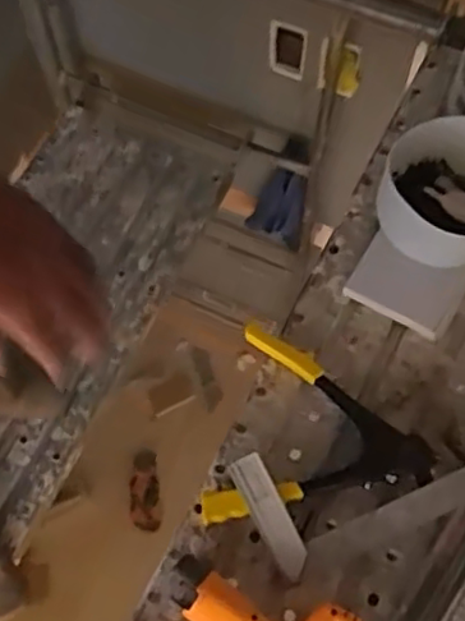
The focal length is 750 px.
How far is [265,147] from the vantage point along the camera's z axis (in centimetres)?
161.9

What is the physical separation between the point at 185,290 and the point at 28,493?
1254 millimetres

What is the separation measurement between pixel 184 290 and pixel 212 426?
50.9 cm

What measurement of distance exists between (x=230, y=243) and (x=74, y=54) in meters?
0.59

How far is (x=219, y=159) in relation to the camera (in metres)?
1.55

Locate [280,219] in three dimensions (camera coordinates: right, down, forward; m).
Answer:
(0.108, -0.206, 1.753)

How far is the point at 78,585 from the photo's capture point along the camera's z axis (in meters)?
2.40

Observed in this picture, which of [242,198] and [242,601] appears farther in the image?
[242,198]

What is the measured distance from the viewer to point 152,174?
1.52 meters

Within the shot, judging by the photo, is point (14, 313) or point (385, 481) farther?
point (385, 481)

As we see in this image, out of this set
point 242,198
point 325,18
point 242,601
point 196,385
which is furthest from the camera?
point 196,385

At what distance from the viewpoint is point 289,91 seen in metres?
1.46

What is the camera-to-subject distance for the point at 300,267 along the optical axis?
1940 millimetres

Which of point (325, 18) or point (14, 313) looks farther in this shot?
point (325, 18)

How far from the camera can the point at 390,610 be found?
2.456 feet

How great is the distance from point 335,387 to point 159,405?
190.9 centimetres

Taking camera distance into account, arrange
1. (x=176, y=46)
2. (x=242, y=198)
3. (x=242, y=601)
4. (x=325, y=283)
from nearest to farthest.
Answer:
(x=242, y=601)
(x=325, y=283)
(x=176, y=46)
(x=242, y=198)

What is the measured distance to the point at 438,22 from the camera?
1100 millimetres

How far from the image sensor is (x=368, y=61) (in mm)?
1370

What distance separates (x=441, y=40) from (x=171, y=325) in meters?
1.78

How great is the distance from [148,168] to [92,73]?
29.0 cm

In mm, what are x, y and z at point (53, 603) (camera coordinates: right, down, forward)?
(-595, 971, 2384)

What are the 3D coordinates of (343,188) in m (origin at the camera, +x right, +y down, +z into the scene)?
(0.216, -0.237, 1.522)
